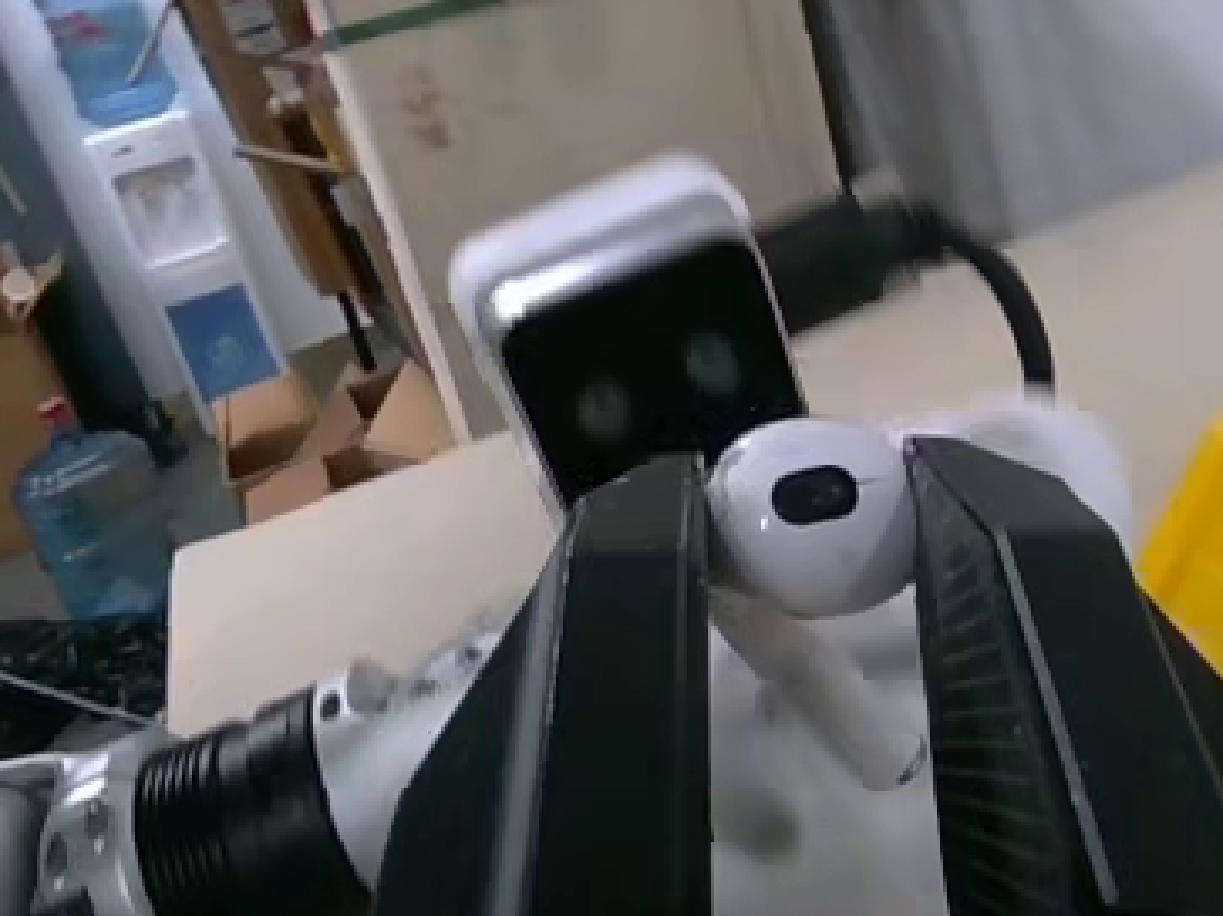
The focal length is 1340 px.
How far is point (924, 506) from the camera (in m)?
0.093
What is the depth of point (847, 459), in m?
0.104
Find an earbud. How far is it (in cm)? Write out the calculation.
Location: (810, 496)
Edge pixels: (798, 418), (825, 615)
Size in pixels = √((825 - 798)² + (615 - 418)²) = 199 px
Actual size ≈ 1.6 cm
Distance from the camera = focal length · actual size / size in pixels = 1340 · 1.6 / 199 = 10.8 cm
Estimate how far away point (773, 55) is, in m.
1.180
